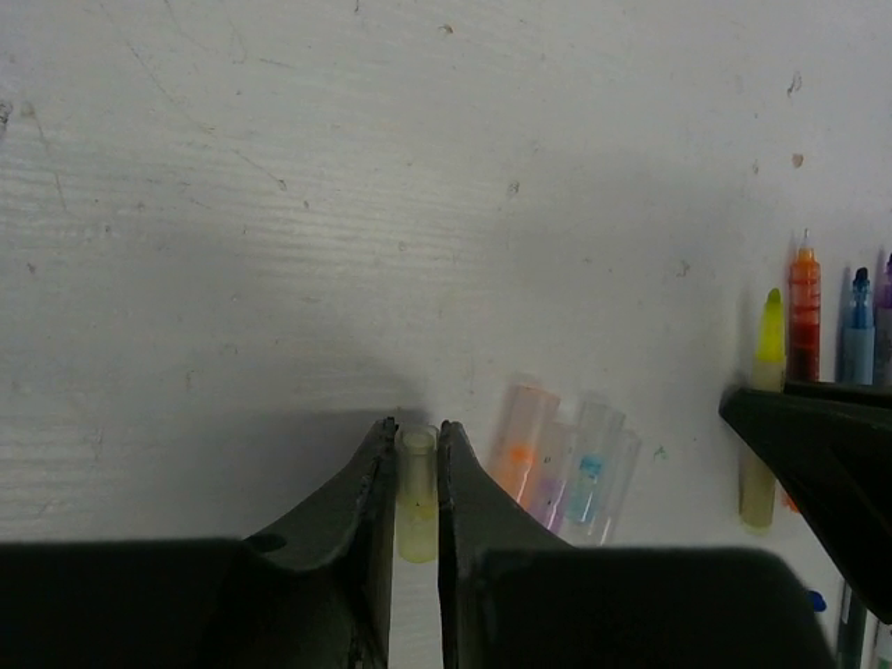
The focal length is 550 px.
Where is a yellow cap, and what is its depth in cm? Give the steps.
Position in the image: (416, 481)
Edges: (416, 424), (416, 563)
Size in the image = 563 - 424 = 139 px
Actual size ≈ 3.8 cm
Distance from the camera = focal length × actual size / size in the image = 550 × 3.8 / 139 = 15.0 cm
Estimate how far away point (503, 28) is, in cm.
14.9
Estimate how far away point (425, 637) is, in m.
0.170
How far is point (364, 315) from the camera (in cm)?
14.5
